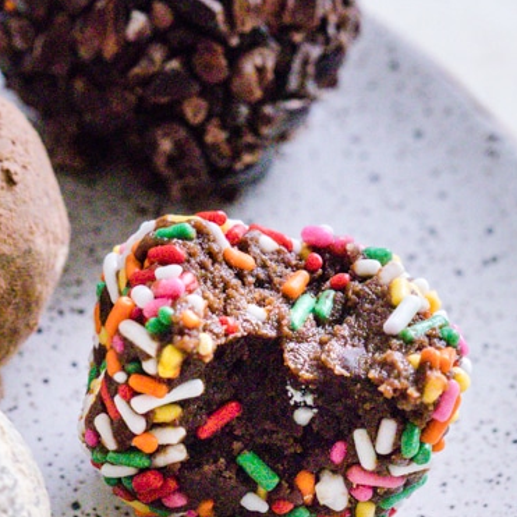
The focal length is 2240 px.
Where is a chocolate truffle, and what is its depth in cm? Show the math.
Pixel: (268, 378)
Opposite edges: (95, 353), (457, 406)
Span in pixels = √((457 - 95)² + (406 - 353)²) = 366 px
True span ≈ 3.0 cm
Depth = focal length · true span / span in pixels = 2240 · 3.0 / 366 = 18.4 cm
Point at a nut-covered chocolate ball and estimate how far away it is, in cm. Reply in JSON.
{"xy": [174, 17], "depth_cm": 21.4}
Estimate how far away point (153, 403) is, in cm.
18.3
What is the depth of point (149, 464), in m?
0.188
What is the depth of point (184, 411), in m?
0.186
